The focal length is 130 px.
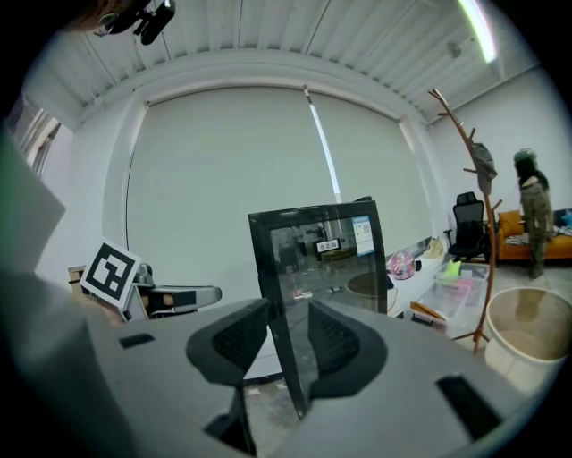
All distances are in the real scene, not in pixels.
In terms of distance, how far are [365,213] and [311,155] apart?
35.30 inches

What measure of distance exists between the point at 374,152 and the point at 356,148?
295 millimetres

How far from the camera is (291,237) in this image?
31.8 centimetres

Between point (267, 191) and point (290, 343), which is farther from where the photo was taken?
point (267, 191)

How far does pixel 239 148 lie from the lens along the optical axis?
903mm

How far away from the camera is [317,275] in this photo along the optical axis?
0.326 metres

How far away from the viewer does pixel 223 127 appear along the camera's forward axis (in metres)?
0.882

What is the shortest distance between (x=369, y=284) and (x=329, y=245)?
18.8 cm

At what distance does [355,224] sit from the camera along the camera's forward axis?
357 millimetres

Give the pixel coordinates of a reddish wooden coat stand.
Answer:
(491,255)

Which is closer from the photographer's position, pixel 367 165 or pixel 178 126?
pixel 178 126

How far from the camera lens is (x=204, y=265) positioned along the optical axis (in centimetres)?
79.5

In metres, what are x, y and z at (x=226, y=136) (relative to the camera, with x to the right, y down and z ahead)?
(-0.481, -0.750, 0.885)

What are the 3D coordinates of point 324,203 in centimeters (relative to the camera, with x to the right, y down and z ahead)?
(29.8, -21.8, 103.3)

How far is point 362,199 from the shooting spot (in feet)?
1.261

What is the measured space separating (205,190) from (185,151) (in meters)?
0.398

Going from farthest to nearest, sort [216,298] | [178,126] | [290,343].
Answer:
[178,126]
[290,343]
[216,298]

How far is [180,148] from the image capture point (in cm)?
79.2
